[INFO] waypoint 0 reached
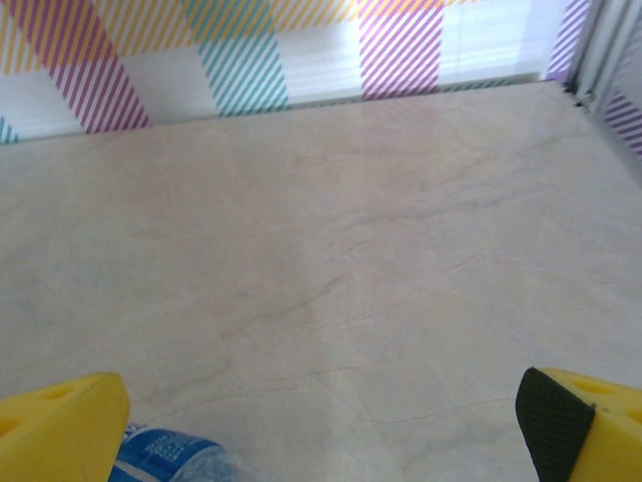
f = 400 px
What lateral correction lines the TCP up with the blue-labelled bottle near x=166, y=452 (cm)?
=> Left by 6.7 cm
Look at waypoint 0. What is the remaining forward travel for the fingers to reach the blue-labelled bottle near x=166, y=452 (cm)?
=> Roughly 4.4 cm
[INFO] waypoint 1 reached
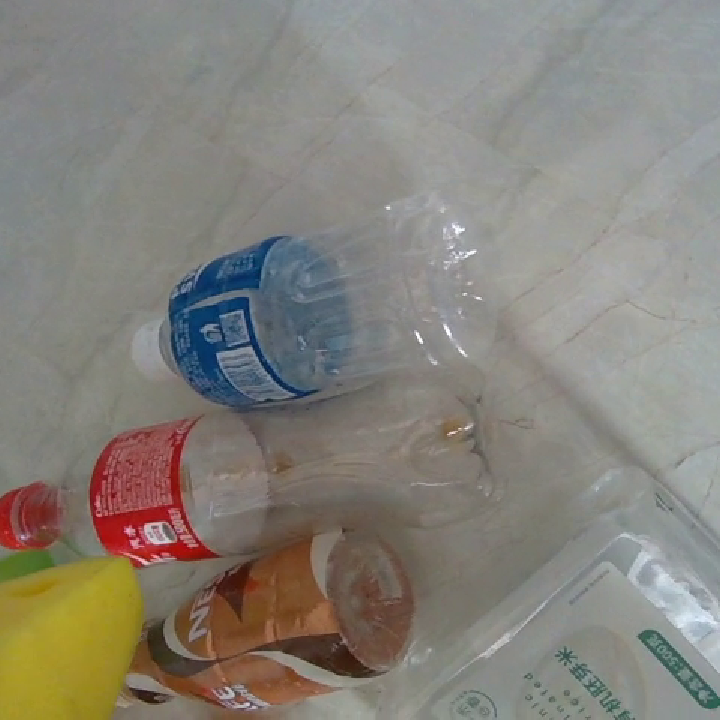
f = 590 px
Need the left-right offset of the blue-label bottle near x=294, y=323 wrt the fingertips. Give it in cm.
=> Left by 4.7 cm
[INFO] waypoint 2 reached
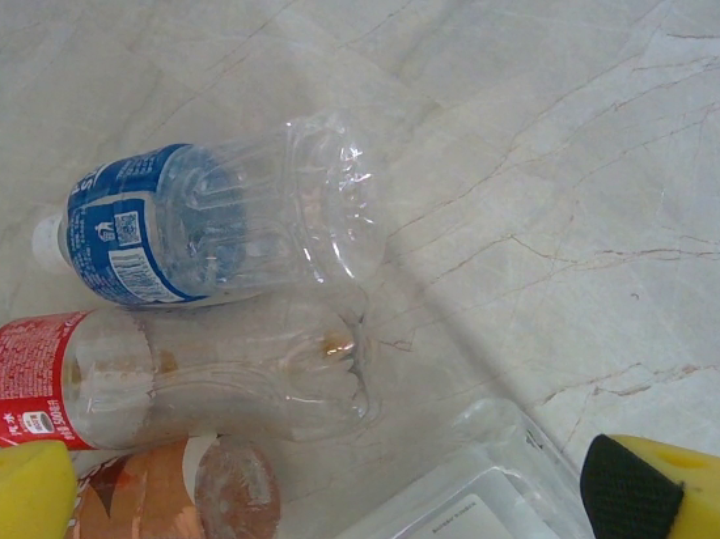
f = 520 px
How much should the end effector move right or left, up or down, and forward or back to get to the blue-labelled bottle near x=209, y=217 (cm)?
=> Left by 4.1 cm, up by 1.0 cm and forward by 10.1 cm
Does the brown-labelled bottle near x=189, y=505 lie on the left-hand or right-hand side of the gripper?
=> Left
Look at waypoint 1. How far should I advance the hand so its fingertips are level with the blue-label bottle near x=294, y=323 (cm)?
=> Roughly 12.5 cm
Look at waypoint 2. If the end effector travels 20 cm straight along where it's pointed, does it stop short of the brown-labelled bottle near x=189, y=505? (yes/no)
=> No
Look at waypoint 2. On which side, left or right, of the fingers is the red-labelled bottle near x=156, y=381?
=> Left
